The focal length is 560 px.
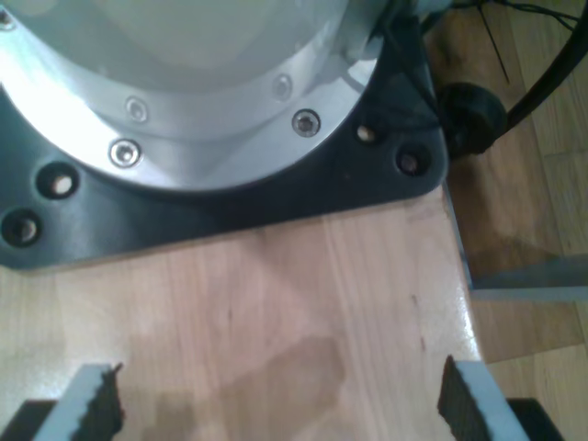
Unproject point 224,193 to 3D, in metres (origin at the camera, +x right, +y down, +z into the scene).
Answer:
(-0.020, -0.009, 0.162)

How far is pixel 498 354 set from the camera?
90.1 cm

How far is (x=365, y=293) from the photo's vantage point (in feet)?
0.604

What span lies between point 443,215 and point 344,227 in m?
0.034

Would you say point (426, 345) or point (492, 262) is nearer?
point (426, 345)

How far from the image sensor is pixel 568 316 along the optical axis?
0.918 m

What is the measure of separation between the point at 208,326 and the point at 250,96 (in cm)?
9.0

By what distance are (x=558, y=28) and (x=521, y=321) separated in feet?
1.761

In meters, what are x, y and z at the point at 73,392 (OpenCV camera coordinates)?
(-0.044, 0.033, 0.112)

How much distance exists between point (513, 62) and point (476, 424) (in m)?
1.023

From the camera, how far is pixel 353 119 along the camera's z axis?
6.67 inches

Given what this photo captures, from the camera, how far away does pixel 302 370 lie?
7.04 inches

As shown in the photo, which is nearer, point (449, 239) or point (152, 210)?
point (152, 210)

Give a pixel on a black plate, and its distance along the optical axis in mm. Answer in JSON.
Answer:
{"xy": [276, 198], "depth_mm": 162}

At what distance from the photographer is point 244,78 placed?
0.102m

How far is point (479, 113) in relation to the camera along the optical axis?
0.186 meters

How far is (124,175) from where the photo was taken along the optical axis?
0.522ft

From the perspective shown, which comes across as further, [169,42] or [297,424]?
[297,424]
